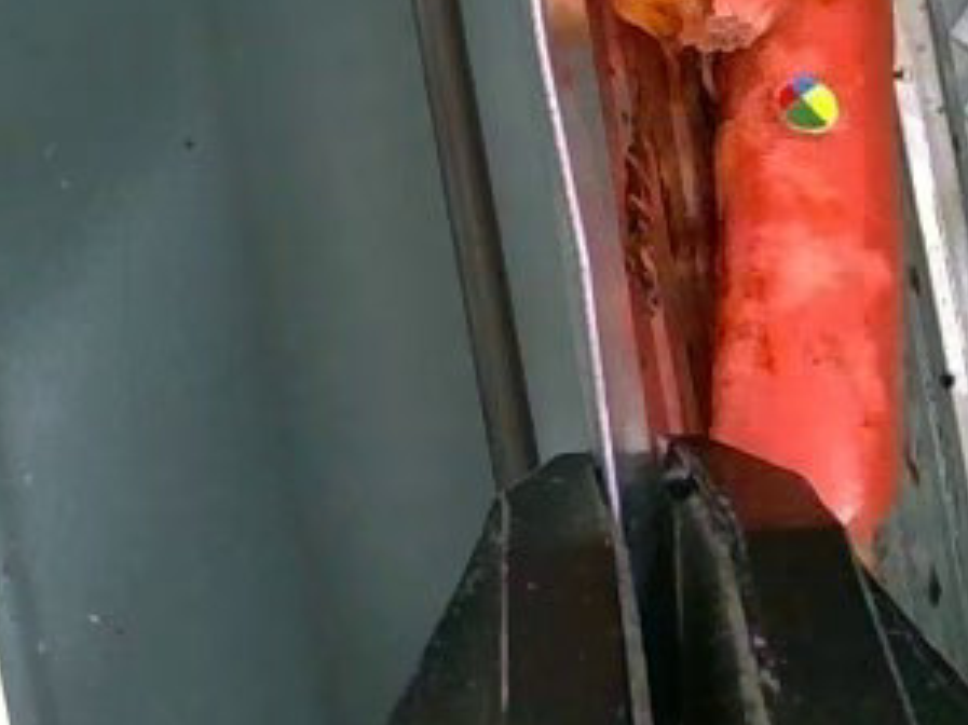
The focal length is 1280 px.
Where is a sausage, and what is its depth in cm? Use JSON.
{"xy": [807, 360], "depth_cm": 10.7}
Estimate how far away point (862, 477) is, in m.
0.106
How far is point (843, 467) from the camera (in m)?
0.105
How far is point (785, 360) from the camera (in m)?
0.107
